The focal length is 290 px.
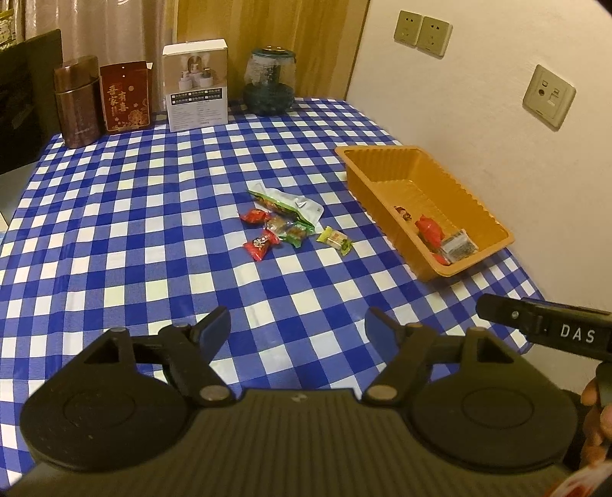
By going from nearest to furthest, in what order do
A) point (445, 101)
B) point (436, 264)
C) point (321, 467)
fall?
1. point (321, 467)
2. point (436, 264)
3. point (445, 101)

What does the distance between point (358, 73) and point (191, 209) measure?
647mm

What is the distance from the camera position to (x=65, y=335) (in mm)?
225

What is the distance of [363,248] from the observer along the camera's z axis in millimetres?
386

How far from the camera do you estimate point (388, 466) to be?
0.04 metres

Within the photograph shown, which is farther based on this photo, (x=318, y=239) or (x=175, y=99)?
(x=175, y=99)

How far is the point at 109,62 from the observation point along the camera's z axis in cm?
99.7

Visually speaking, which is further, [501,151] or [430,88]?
[430,88]

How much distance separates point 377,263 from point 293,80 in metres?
0.48

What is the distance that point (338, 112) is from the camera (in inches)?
28.22

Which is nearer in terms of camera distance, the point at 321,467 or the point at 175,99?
the point at 321,467

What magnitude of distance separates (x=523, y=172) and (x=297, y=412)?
1.758ft

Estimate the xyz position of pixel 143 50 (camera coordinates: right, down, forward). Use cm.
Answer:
(-76.4, -94.3, 101.7)

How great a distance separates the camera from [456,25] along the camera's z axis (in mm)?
389

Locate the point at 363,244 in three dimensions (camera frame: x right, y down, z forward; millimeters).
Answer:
(91, 5, 391)

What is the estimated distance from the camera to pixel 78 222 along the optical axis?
33.5cm

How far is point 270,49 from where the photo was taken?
1.748 ft

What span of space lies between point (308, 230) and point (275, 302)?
116 millimetres

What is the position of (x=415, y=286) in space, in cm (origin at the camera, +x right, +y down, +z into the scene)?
(15.3, 6.0, 34.9)

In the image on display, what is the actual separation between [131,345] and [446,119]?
2.091 ft

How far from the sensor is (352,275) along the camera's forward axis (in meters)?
0.35

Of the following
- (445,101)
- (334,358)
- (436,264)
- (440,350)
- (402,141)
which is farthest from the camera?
(402,141)

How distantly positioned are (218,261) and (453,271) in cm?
27.9
